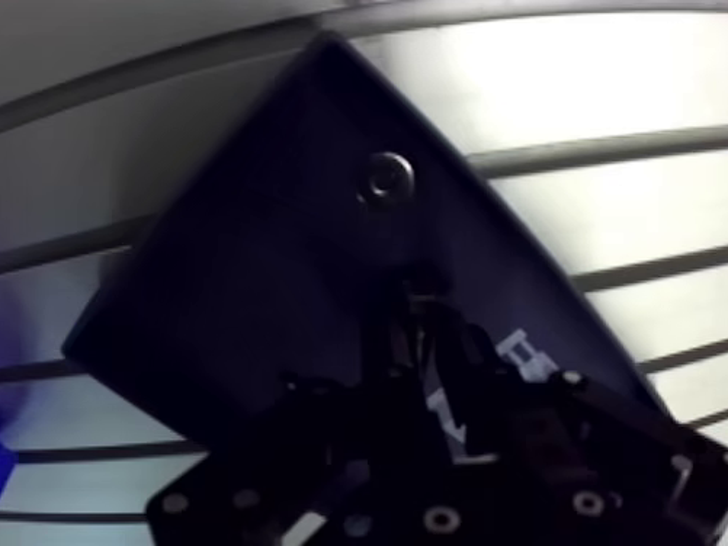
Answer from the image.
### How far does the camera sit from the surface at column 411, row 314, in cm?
roughly 16.7 cm

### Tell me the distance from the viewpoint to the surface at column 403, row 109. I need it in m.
roughly 0.148 m

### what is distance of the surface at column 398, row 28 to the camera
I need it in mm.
roughly 150 mm

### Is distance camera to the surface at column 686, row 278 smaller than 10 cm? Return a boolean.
false

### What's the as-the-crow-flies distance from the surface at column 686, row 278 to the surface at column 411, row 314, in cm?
roughly 11.9 cm

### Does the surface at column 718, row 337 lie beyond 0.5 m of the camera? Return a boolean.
false

